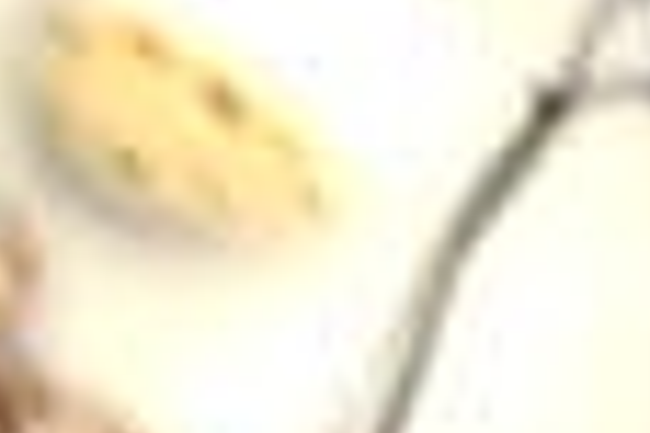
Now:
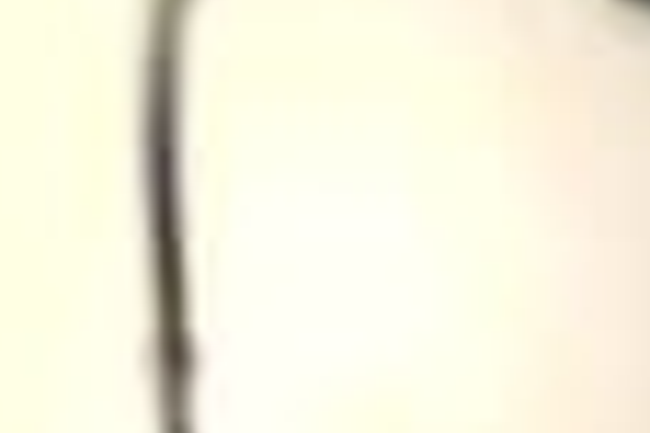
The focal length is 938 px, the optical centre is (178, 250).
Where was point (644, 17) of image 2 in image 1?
out of view
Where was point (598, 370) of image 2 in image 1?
out of view
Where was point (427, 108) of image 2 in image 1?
[643, 368]
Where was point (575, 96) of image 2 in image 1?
out of view
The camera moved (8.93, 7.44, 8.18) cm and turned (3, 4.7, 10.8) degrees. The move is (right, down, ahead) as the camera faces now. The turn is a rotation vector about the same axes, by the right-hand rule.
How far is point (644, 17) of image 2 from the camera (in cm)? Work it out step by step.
Match in image 1: out of view, so can't triangulate
Estimated depth ≈ 29.9 cm
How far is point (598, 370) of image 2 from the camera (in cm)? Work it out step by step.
Match in image 1: out of view, so can't triangulate
Estimated depth ≈ 27.4 cm
